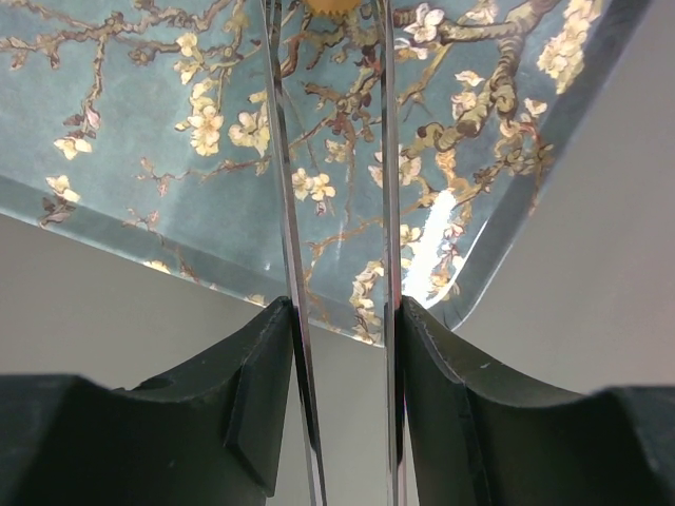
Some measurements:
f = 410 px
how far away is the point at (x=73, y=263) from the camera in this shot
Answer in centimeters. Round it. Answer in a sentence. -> The depth of the point at (x=73, y=263) is 22 cm.
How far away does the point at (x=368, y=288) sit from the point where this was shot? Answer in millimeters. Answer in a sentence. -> The depth of the point at (x=368, y=288) is 237 mm.
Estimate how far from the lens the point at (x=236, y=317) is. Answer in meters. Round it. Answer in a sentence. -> From the viewpoint of this photo, the point at (x=236, y=317) is 0.24 m away.
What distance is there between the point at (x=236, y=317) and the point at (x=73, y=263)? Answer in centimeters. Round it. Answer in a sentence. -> Measured point to point, the point at (x=236, y=317) and the point at (x=73, y=263) are 9 cm apart.
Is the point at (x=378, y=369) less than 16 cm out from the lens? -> Nope.
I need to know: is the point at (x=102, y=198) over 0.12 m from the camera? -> Yep.
